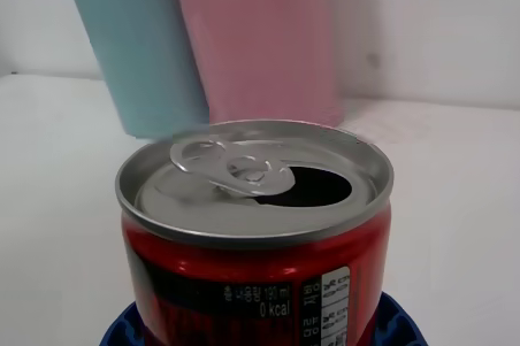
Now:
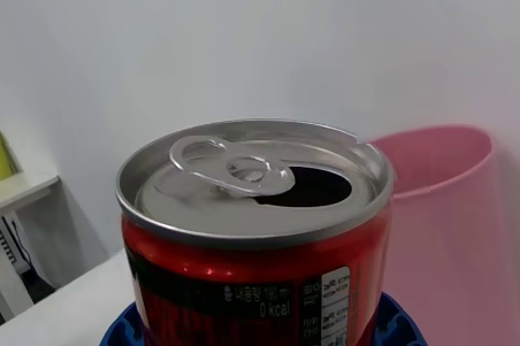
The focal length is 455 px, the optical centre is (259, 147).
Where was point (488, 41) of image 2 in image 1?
out of view
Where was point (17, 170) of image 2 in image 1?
out of view
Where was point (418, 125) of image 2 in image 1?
out of view
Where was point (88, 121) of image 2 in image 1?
out of view
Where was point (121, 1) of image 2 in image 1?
out of view
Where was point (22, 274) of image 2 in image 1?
out of view
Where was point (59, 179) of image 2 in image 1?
out of view
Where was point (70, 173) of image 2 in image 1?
out of view
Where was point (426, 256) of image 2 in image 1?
out of view
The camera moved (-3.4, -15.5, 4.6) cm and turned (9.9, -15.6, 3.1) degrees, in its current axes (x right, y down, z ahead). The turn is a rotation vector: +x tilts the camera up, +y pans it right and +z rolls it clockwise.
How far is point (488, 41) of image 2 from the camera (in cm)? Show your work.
Same point in image 1: out of view, so can't triangulate
Estimated depth ≈ 41.0 cm
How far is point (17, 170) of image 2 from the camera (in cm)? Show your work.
Same point in image 1: out of view, so can't triangulate
Estimated depth ≈ 221.1 cm
